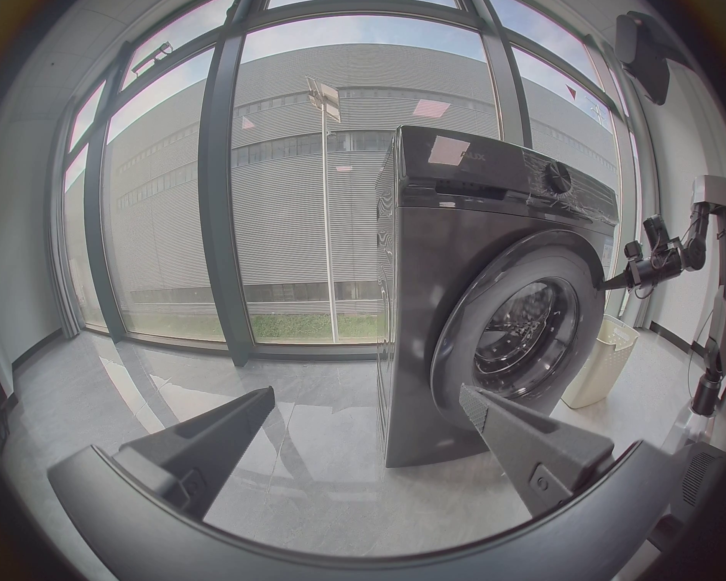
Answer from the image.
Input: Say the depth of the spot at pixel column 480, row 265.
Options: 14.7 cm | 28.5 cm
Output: 28.5 cm
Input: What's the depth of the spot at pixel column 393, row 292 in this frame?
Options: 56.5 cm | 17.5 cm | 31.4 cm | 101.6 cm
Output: 31.4 cm
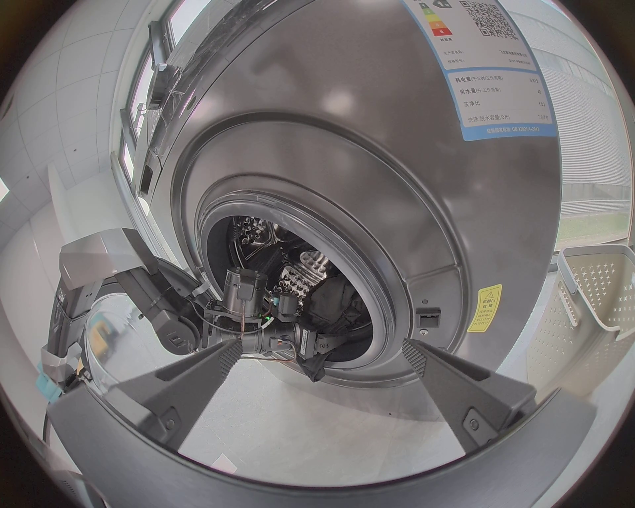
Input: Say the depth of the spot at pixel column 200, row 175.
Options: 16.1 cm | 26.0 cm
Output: 16.1 cm
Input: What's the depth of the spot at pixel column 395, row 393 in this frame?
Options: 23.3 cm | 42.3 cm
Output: 23.3 cm
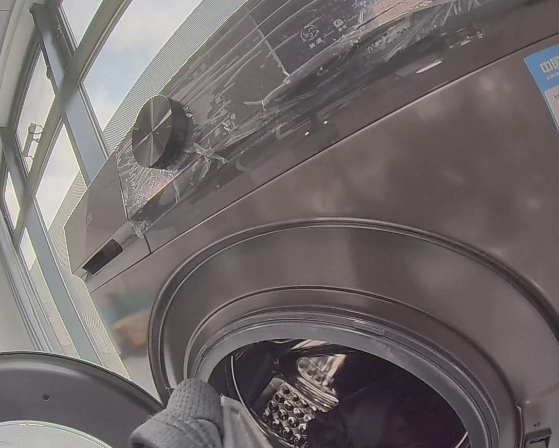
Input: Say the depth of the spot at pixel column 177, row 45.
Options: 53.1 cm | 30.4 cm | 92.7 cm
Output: 92.7 cm
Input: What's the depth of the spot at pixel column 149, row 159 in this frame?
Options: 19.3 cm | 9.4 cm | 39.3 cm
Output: 19.3 cm
